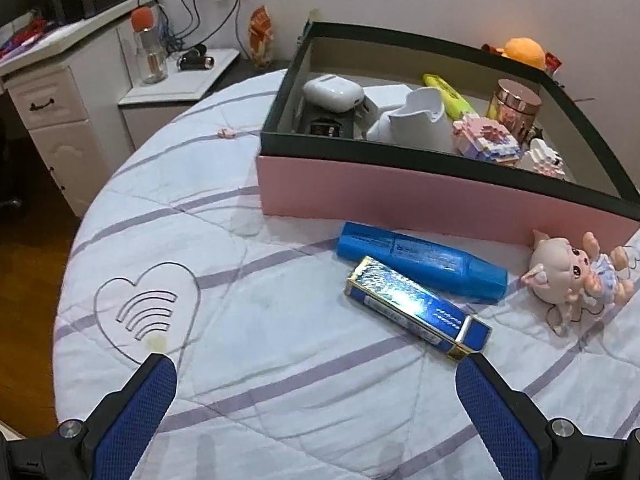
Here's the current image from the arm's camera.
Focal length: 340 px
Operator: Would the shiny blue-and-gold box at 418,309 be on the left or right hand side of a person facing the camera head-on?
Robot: left
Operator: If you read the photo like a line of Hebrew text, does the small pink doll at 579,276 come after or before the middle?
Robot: before
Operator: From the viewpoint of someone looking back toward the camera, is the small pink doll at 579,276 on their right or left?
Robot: left
